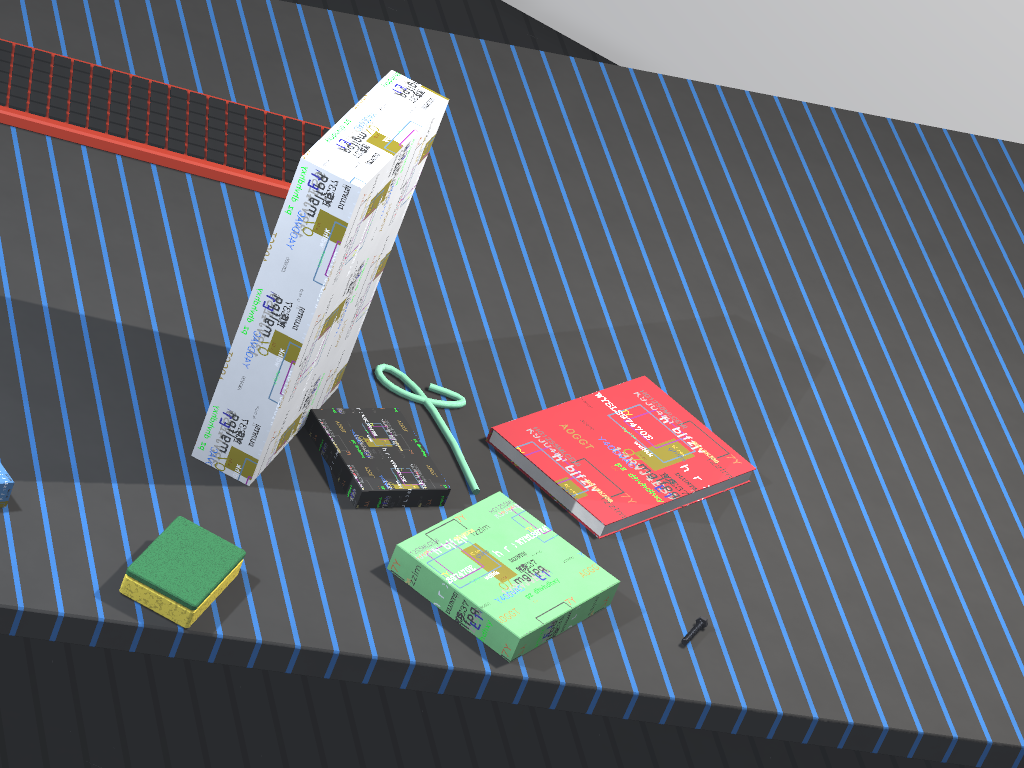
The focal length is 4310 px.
Please tell me whether the bolt at pixel (695, 629) or the spot at pixel (935, 80) is farther from the camera. the spot at pixel (935, 80)
Please tell me whether the spot at pixel (113, 132) or the spot at pixel (151, 636) is farther from the camera. the spot at pixel (113, 132)
Measure how far the bolt at pixel (695, 629) and the book at pixel (620, 456) are from each other. around 0.22m
How far is the book at pixel (620, 456) from where the picture was taken? around 3.83m
Say the depth of the spot at pixel (498, 709). around 4.75m
From the box at pixel (503, 576), how far is the spot at pixel (592, 479)? around 0.21m
is the box at pixel (503, 576) further away than 9m from cam no
How far from the camera would you say the spot at pixel (924, 447) is? around 4.05m
